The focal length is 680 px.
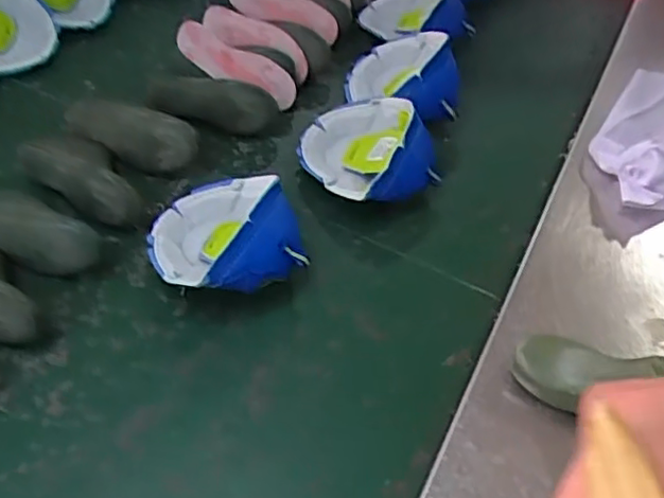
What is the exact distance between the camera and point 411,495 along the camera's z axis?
19.90 inches

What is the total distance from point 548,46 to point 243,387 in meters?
0.632

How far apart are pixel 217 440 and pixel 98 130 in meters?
0.338

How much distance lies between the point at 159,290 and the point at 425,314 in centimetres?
23.7

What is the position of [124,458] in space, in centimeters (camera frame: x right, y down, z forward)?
(-15.2, 15.4, 50.0)

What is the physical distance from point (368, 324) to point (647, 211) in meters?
0.310

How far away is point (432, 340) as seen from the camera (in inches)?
23.28

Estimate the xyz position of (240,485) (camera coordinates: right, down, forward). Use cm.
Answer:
(-6.7, 17.4, 50.0)

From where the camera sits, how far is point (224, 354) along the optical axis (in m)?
0.567

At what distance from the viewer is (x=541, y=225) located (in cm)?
65.9

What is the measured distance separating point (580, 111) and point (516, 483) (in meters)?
0.486

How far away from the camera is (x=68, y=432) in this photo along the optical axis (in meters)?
0.511

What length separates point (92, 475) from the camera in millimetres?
490

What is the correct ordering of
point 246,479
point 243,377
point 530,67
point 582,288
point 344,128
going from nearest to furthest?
point 246,479
point 243,377
point 582,288
point 344,128
point 530,67

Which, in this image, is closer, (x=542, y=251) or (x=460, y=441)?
(x=460, y=441)

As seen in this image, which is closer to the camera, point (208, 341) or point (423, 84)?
point (208, 341)

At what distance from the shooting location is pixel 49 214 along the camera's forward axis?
0.582m

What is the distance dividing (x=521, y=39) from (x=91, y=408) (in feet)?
2.300

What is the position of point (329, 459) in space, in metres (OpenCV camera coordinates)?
(-0.002, 0.162, 0.522)

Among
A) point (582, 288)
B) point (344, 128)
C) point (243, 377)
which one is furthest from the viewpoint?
point (344, 128)

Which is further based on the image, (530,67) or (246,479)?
(530,67)

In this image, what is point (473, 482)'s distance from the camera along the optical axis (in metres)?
0.489

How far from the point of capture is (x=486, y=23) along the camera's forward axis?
2.903ft
